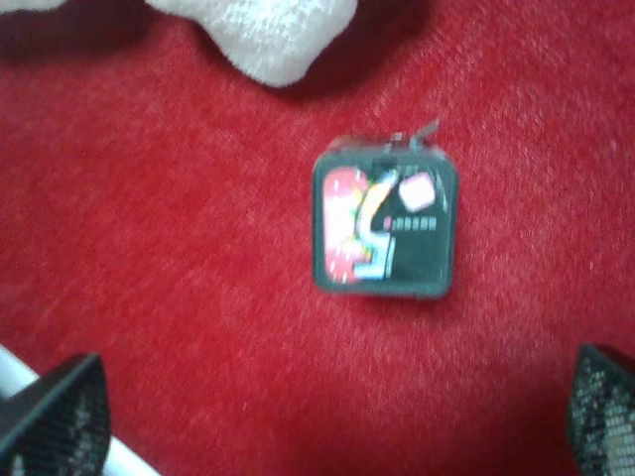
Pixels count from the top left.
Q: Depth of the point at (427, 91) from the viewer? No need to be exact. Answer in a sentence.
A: In this image, the depth of the point at (427, 91) is roughly 24 cm.
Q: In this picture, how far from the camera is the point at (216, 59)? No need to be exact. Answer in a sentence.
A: The camera's distance to the point at (216, 59) comes out to 24 cm.
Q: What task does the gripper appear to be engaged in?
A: The gripper appears to be positioned to pick up a small item from a red fabric surface.
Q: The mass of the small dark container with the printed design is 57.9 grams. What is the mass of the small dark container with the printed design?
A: The mass of the container is 57.9 grams.
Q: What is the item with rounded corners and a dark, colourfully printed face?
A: A small square case or tin
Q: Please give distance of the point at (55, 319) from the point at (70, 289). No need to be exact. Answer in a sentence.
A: As the crow flies, the point at (55, 319) to the point at (70, 289) is 2 cm.
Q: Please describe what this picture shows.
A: The picture shows a small dark square container with a colourful printed design resting on plush red fabric, with a fluffy white object at the top and dark gripper fingertips at the lower edges.
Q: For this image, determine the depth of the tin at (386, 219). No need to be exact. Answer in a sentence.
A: The image puts the tin at (386, 219) at a depth of 18 cm.
